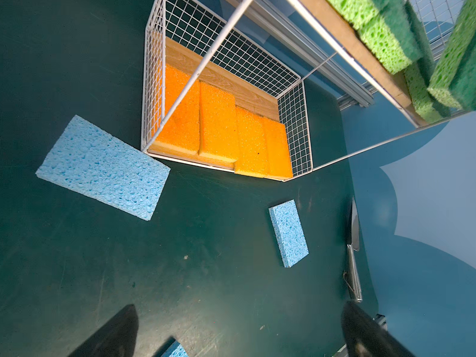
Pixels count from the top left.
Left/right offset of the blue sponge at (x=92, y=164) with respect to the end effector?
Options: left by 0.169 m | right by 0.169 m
left by 0.169 m
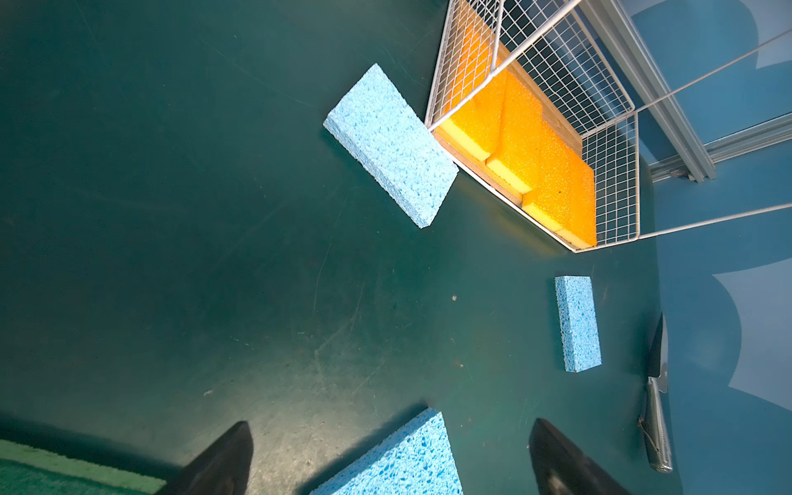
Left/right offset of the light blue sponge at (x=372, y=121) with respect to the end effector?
Left by 0.016 m.
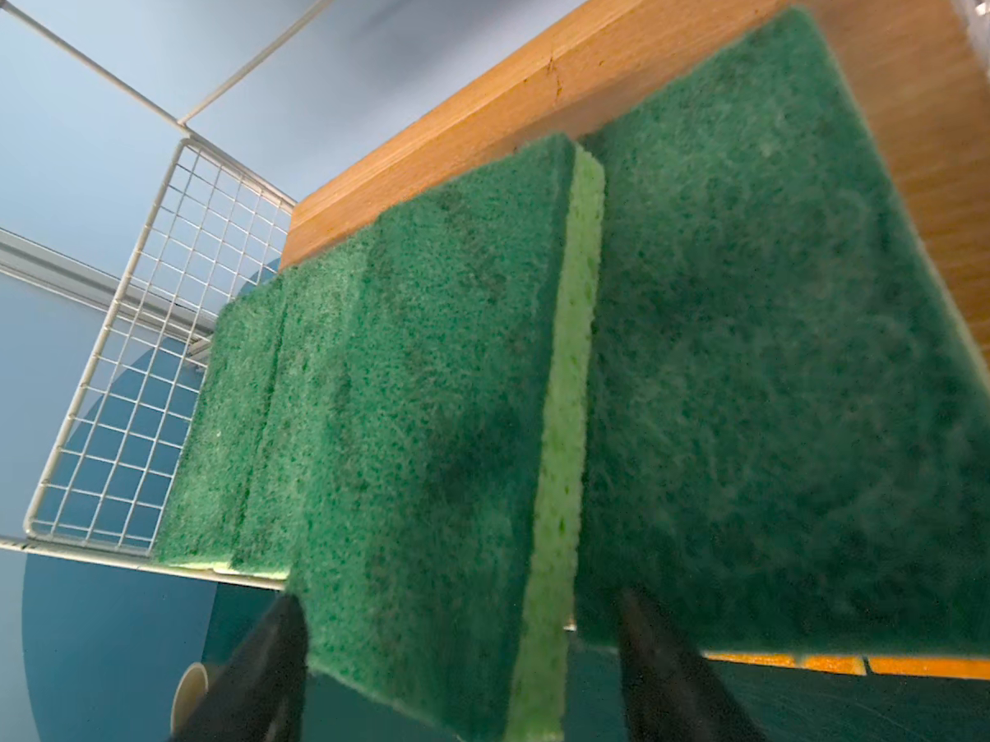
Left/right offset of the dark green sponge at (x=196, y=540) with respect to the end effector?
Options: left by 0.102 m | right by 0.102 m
left by 0.102 m
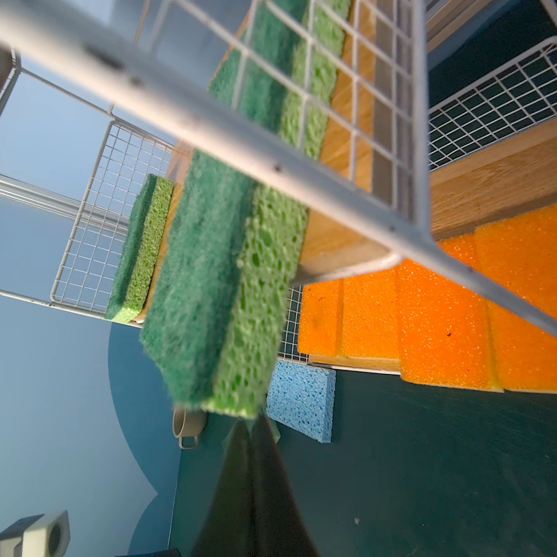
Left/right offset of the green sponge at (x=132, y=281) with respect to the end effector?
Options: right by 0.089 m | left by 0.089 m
left by 0.089 m
